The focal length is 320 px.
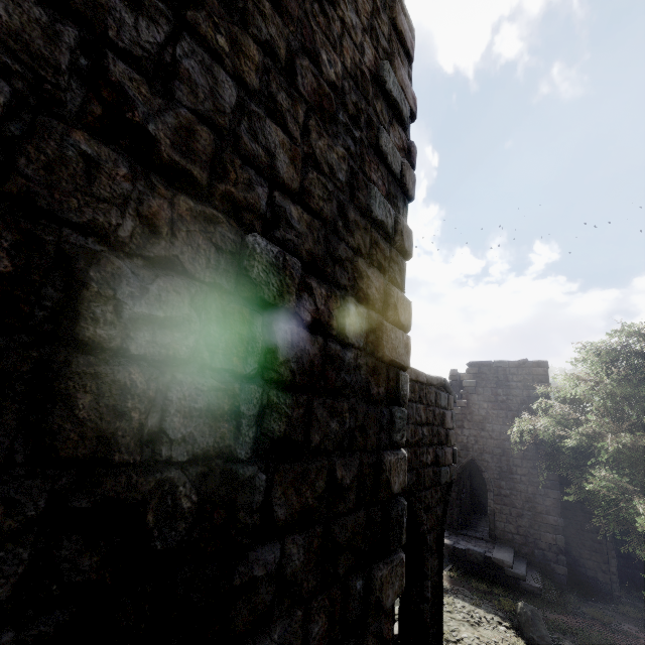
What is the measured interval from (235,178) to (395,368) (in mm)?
2292

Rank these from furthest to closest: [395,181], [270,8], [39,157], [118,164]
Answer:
[395,181], [270,8], [118,164], [39,157]

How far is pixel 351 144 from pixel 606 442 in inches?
479

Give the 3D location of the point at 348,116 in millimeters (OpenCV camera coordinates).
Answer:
(233, -1865, 2918)

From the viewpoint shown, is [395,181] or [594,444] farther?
[594,444]

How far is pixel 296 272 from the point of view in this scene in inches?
79.9

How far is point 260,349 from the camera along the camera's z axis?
1849 millimetres

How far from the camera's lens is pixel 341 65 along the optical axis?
114 inches

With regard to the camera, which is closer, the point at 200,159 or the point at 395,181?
the point at 200,159

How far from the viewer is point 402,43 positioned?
424 centimetres

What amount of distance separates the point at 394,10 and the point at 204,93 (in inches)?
151

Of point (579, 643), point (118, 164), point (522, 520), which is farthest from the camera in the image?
point (522, 520)

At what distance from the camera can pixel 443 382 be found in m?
7.94

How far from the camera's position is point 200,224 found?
160 centimetres

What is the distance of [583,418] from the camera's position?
12.5 metres

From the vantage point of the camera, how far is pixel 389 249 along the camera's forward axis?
11.1ft

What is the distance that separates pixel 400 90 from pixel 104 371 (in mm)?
4354

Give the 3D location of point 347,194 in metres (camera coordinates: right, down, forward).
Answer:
(0.21, -1.11, 2.79)

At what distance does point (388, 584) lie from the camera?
2.68m

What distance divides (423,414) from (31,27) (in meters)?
7.14

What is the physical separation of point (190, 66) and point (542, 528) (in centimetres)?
2223

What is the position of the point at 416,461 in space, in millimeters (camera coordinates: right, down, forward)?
(1840, 2706, 6297)

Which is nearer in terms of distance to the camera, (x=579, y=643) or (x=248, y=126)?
(x=248, y=126)
